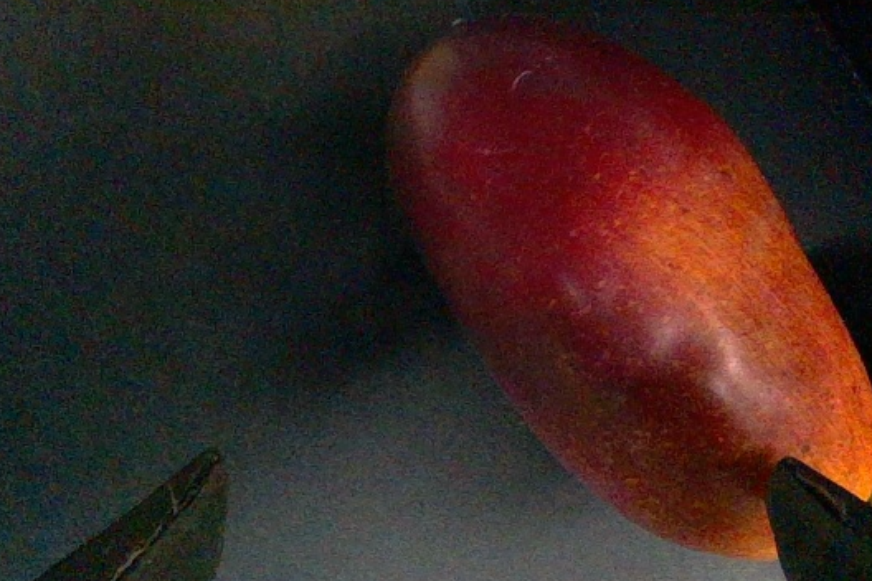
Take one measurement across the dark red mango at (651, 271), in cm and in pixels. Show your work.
Physical size ~ 5.6 cm
Endpoints: (490, 370), (773, 197)
Apparent size = sqrt((773 - 490)**2 + (370 - 197)**2) = 332 px
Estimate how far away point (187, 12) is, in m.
0.171
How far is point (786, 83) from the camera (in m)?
0.163
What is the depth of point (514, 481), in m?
0.156
